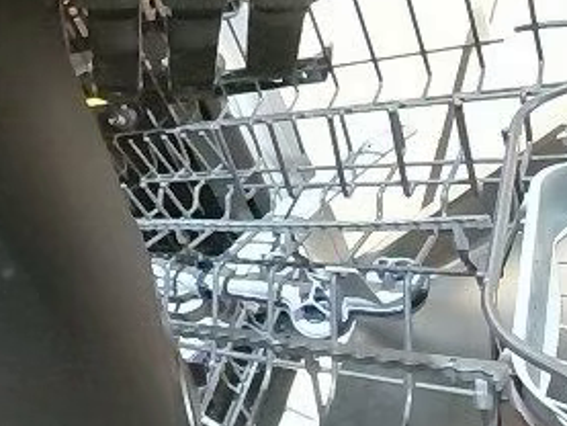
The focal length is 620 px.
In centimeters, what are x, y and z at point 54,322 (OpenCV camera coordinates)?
(-2.4, 1.2, 6.1)

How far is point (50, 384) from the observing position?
64 mm

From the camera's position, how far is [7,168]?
5.3 cm

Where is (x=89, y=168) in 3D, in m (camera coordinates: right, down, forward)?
(-0.021, -0.005, 0.064)

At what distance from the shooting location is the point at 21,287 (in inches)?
2.27

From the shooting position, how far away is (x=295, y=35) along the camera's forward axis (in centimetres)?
16.2

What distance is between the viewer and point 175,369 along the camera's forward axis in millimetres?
84

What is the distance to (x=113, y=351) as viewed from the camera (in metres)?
0.070

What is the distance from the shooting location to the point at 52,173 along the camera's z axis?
2.30 inches

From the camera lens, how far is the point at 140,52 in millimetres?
153

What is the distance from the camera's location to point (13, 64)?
0.173 feet

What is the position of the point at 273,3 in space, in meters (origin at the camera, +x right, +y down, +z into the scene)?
(-0.002, -0.050, 0.146)
